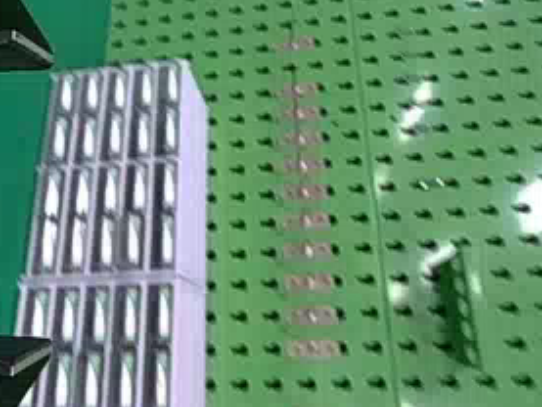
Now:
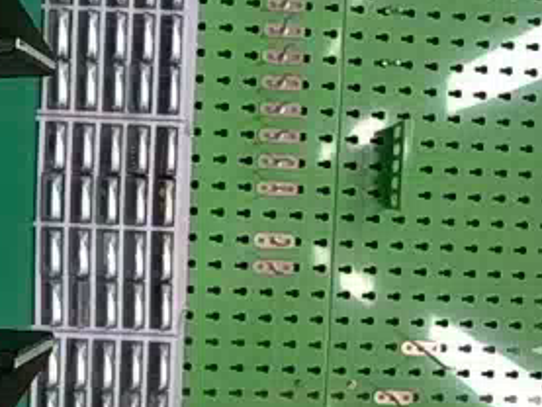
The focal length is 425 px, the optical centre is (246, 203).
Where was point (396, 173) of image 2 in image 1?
[466, 316]
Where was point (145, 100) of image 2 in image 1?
[135, 255]
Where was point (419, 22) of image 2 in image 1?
[456, 136]
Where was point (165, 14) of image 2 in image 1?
[158, 162]
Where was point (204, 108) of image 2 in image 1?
[218, 258]
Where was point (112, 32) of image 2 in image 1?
[102, 186]
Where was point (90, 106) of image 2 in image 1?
[77, 268]
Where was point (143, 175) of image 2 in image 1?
[132, 346]
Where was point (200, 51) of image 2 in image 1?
[212, 197]
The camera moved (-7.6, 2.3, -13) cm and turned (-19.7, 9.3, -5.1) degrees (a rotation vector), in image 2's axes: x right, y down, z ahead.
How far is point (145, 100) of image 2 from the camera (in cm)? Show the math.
Same point in image 1: (135, 255)
Lens distortion: small
Corrected for the turn = (135, 255) rotated by (19.7, -9.3, 5.1) degrees = (56, 91)
Parallax in x = 56 − 145 = -89 px
Pixels from centre = 56 − 246 = -190 px
Depth = (focal length × move right − pixels from centre × move ahead) / parallax = (425 × (-7.6) − (-190) × (-13)) / (-89) = (-3230 − 2470) / (-89) = -5700 / (-89) = 64.0 cm
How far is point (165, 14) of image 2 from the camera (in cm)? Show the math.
Same point in image 1: (158, 162)
Lens distortion: small
Corrected for the turn = (158, 162) rotated by (19.7, -9.3, 5.1) degrees = (80, -17)
Parallax in x = 80 − 165 = -85 px
Pixels from centre = 80 − 246 = -166 px
Depth = (focal length × move right − pixels from centre × move ahead) / parallax = (425 × (-7.6) − (-166) × (-13)) / (-85) = (-3230 − 2158) / (-85) = -5388 / (-85) = 63.4 cm
